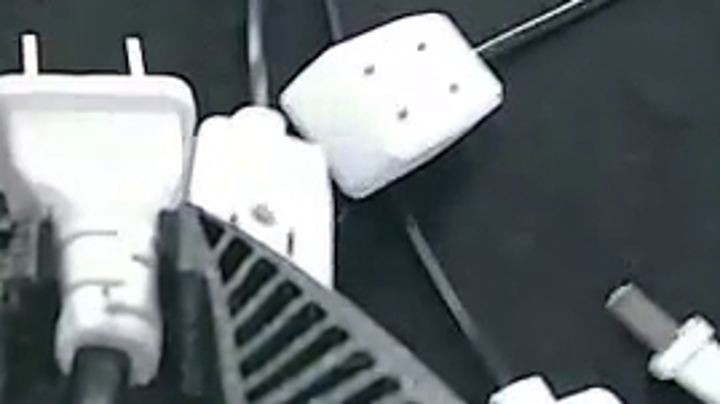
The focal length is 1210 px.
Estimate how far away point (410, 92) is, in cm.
25.8
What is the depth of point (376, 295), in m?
0.253
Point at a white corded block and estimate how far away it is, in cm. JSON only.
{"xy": [397, 92], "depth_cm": 25.6}
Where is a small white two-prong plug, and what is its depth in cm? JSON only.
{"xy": [86, 151], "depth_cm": 13.2}
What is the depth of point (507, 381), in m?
0.249
